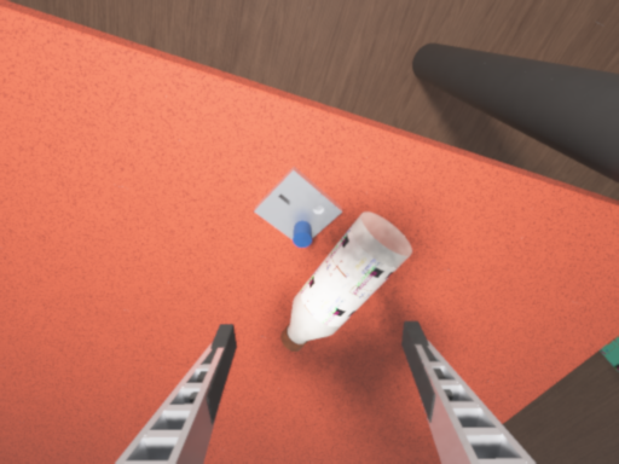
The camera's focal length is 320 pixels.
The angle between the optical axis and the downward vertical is 34 deg.
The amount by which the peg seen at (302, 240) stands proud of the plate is 2.0 centimeters.
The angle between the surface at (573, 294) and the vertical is 90 deg.
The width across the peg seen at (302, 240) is 1.8 centimeters.
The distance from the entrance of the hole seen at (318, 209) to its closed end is 0.6 centimeters.
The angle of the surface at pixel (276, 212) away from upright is 90 deg.
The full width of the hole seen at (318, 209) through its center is 1.0 centimeters.
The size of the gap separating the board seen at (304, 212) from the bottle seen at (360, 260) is 1.5 centimeters.
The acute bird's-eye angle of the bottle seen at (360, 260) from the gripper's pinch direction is 57 deg.
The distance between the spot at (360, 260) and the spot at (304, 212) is 7.0 centimeters.
